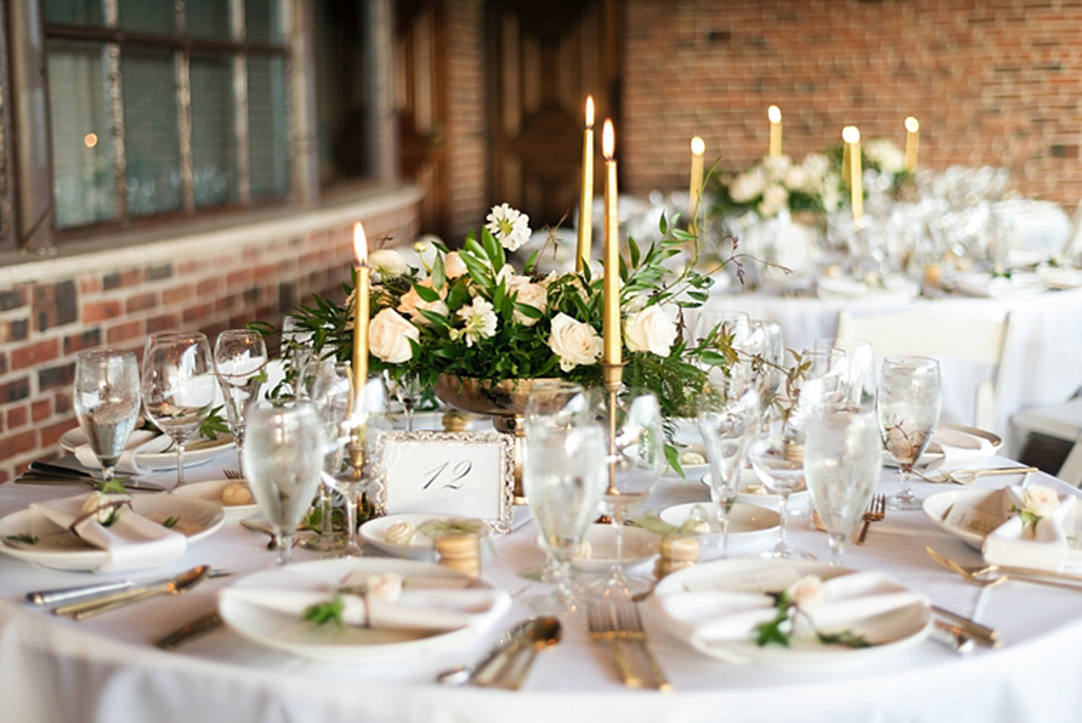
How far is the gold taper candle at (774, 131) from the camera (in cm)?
329.4
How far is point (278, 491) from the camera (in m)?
1.299
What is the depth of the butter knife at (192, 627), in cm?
121.8
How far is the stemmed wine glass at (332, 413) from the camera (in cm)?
146.0
